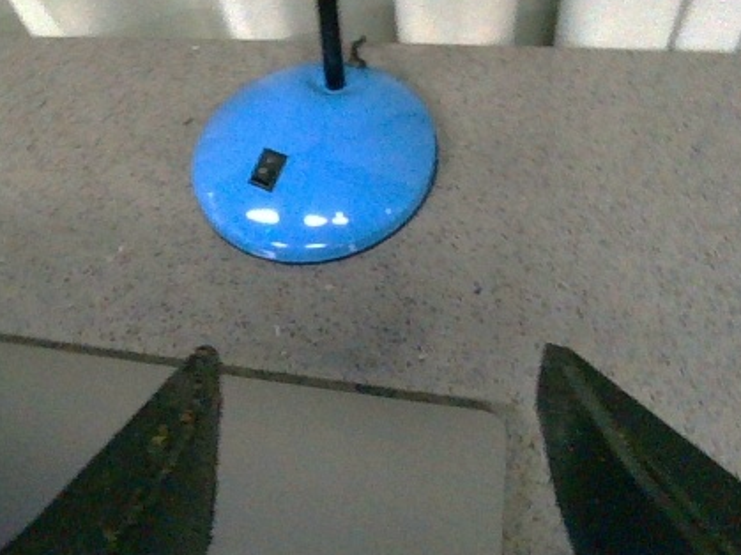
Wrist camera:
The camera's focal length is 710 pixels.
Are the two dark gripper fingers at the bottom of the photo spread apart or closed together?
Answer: The gripper fingers are spread apart.
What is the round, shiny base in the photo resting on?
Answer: It is resting on a speckled grey surface.
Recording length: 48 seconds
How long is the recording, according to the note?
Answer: 48 seconds
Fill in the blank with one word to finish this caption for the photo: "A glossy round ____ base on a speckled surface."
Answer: Blue
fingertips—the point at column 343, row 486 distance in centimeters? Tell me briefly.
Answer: The point at column 343, row 486 is 21.1 cm away.
